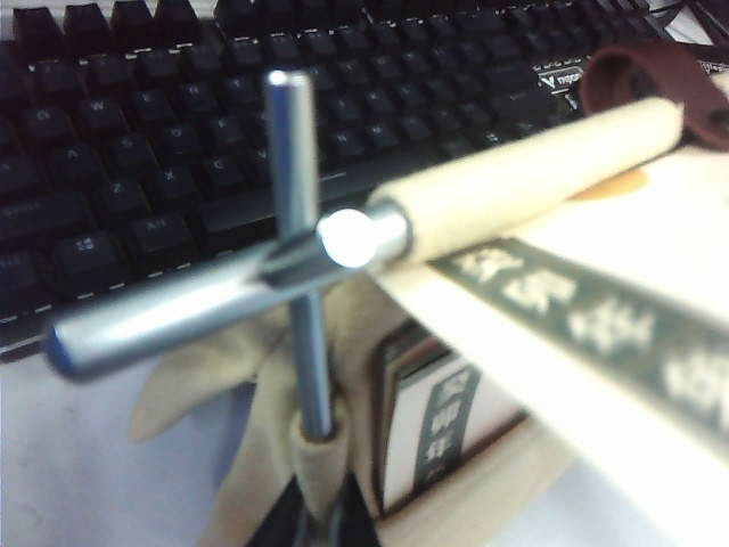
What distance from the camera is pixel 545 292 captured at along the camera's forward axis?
81mm

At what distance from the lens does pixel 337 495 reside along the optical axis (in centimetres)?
8.6

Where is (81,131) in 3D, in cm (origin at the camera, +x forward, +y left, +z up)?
(18.6, 10.4, 5.1)

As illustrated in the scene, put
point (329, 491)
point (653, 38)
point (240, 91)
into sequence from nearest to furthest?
1. point (329, 491)
2. point (240, 91)
3. point (653, 38)

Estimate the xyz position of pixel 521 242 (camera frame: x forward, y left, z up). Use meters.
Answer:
(0.087, -0.025, 0.005)

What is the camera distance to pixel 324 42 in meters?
0.232

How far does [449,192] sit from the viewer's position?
0.081 meters

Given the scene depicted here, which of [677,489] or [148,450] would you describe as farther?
[148,450]

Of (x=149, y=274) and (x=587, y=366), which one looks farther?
(x=149, y=274)

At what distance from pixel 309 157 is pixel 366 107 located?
17.0 cm

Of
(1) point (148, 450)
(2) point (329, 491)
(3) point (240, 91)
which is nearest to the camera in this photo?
(2) point (329, 491)

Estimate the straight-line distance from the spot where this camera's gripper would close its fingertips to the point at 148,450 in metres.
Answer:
0.102

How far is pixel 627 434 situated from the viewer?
0.216 feet

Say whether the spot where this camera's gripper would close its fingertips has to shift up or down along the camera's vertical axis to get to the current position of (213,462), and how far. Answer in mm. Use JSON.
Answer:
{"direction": "down", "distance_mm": 25}

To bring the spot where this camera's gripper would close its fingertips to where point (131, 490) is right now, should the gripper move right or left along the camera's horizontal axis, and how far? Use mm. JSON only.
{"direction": "left", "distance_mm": 68}

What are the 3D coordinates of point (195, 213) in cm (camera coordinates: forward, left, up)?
(18.7, 6.4, 2.2)

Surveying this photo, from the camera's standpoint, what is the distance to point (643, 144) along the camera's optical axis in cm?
10.0

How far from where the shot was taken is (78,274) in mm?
167

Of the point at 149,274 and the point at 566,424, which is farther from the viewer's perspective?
the point at 149,274

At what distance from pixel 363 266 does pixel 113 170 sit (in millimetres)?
146

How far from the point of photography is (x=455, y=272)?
3.23 inches

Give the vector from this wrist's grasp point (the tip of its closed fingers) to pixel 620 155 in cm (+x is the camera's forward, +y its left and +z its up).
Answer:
(0.3, -5.5, 6.0)

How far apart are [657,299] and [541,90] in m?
0.224

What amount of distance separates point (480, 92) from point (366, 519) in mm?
225

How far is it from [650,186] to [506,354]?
0.171ft

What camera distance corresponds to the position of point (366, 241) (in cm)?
7.3

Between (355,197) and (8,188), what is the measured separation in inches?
4.64
